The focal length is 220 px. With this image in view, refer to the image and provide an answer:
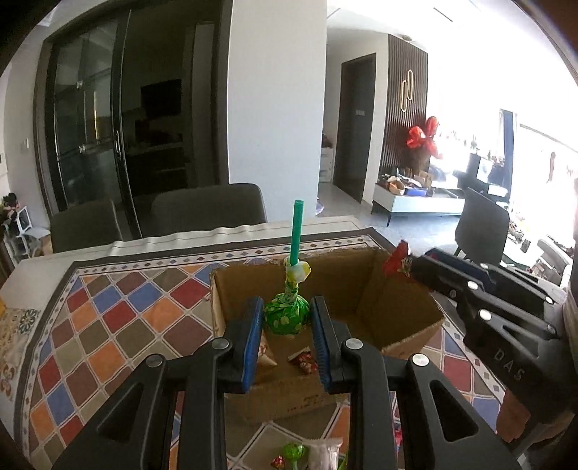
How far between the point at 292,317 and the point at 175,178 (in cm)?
334.3

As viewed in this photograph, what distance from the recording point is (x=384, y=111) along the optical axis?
201.3 cm

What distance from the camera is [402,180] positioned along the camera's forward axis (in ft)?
7.05

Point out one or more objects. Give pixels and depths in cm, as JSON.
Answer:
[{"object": "patterned cloth", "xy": [108, 318], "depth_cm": 32.4}, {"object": "cardboard box", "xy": [397, 318], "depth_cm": 27.2}]

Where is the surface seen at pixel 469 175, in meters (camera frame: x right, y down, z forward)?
(2.905, -1.123, 2.497)

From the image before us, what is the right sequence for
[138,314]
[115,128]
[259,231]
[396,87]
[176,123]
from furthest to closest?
[176,123] > [396,87] > [115,128] > [259,231] > [138,314]

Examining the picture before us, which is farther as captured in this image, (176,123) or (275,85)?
(176,123)

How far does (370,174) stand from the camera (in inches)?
100.35

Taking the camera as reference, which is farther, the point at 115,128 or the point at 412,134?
the point at 412,134

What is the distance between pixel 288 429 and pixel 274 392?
0.14 m

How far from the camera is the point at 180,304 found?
1.265ft

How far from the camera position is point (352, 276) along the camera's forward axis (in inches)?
12.26

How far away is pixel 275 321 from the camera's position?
10.9 centimetres

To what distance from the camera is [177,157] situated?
2726 millimetres

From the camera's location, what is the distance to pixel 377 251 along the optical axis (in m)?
0.30

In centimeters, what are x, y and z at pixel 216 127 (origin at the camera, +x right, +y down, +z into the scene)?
(-40.4, -69.0, 111.9)

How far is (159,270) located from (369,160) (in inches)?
106.35

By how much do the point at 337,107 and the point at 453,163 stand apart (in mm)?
1999
